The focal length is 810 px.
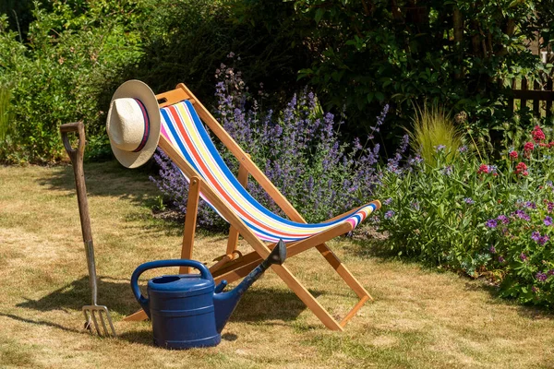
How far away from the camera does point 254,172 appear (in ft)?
16.3

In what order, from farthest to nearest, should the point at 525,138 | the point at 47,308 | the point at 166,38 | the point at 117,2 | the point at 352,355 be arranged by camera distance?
the point at 117,2
the point at 166,38
the point at 525,138
the point at 47,308
the point at 352,355

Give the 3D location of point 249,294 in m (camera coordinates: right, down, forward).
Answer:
(-0.17, 0.67, 4.95)

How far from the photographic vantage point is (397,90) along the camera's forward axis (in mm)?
6852

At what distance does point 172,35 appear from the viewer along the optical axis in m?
8.59

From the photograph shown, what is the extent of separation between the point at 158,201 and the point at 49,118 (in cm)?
251

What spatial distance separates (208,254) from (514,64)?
3.15 m

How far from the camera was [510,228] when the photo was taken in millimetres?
5020

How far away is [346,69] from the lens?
7.05 metres

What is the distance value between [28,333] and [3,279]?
1125 millimetres

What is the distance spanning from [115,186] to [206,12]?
208 centimetres

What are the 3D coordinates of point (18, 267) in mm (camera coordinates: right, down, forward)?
(-1757, 561, 5492)

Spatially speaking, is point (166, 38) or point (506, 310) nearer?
point (506, 310)

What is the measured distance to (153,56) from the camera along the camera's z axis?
8.60 metres

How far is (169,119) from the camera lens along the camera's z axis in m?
4.70

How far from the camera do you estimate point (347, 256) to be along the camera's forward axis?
226 inches

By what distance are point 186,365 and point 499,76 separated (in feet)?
14.0

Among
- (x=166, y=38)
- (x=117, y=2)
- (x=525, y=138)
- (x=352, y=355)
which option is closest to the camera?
(x=352, y=355)

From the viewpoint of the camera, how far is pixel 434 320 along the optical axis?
4.47m

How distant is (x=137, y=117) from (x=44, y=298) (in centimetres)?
144

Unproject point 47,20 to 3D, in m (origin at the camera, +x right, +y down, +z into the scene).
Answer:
(-2.86, -2.04, 10.09)

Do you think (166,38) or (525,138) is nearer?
(525,138)

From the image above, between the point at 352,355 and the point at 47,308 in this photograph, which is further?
the point at 47,308
